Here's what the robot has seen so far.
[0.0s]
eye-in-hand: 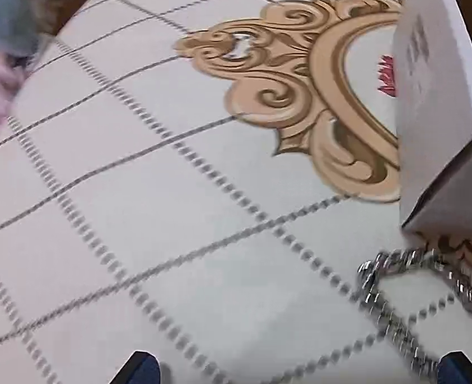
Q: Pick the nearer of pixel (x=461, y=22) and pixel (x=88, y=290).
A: Looks like pixel (x=461, y=22).
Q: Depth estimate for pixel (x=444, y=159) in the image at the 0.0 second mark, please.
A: The depth is 9.1 cm.
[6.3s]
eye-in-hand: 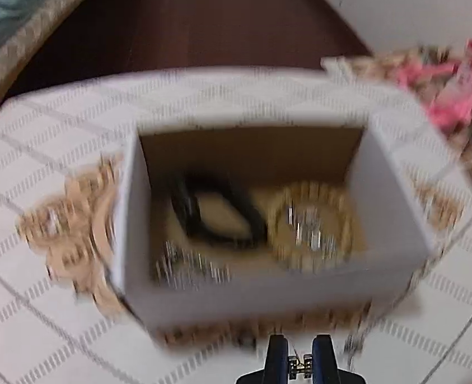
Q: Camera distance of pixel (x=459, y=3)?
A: Pixel (x=459, y=3) sits about 74.3 cm away.
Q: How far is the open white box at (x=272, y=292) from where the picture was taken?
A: Somewhere near 18.3 cm.
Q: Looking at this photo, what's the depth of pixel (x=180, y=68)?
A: That's 128.0 cm.
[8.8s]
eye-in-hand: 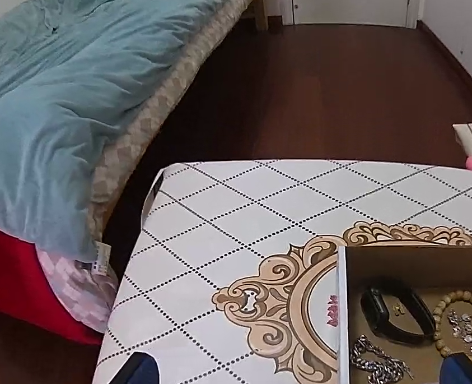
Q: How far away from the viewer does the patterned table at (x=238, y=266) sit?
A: The patterned table at (x=238, y=266) sits about 36.6 cm away.
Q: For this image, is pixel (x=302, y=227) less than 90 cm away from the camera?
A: Yep.
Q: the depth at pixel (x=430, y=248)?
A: It's 26.0 cm away.
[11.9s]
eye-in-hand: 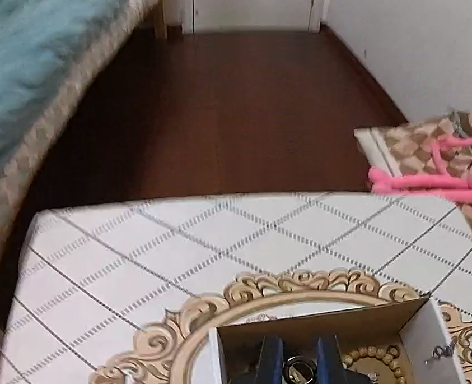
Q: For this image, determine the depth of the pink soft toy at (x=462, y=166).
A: The camera is 80.6 cm from the pink soft toy at (x=462, y=166).
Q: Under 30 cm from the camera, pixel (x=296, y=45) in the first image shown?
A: Yep.
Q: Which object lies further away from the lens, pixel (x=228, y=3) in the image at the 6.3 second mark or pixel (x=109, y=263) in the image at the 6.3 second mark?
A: It would be pixel (x=228, y=3) in the image at the 6.3 second mark.
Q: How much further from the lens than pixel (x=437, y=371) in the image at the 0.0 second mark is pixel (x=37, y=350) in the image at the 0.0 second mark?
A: Estimated 2.3 cm.
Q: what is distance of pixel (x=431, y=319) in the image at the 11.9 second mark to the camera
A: That's 23.1 cm.
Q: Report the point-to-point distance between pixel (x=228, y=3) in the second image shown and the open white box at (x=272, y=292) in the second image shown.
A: Roughly 200.0 cm in a straight line.
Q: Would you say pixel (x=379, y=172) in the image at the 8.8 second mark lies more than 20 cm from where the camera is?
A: Yep.
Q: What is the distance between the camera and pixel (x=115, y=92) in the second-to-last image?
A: I'd estimate 56.8 cm.
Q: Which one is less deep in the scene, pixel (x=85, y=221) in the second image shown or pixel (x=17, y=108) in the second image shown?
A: The closer one is pixel (x=85, y=221) in the second image shown.
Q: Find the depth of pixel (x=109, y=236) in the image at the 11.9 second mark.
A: 38.7 cm or so.
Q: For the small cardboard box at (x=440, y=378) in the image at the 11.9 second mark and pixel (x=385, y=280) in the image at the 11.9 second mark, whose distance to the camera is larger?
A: Pixel (x=385, y=280) in the image at the 11.9 second mark is farther.
